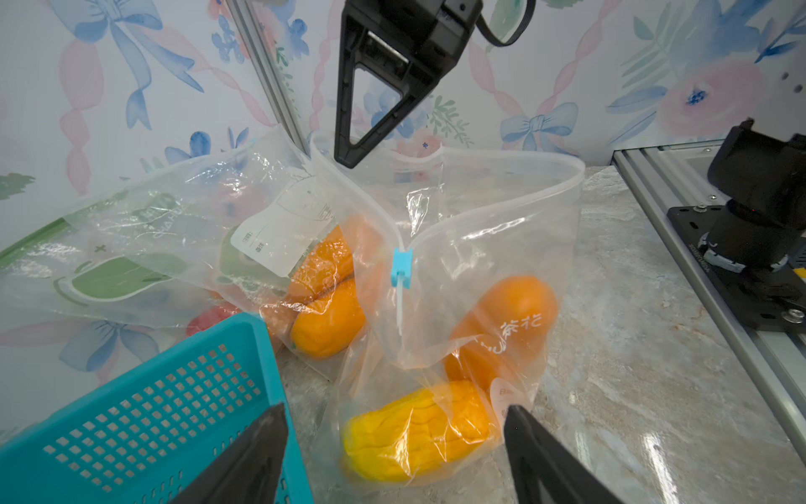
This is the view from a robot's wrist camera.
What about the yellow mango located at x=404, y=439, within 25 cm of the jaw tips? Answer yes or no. yes
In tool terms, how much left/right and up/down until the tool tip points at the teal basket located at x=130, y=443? 27.4 cm left, then 20.3 cm down
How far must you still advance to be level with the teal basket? 11.5 cm
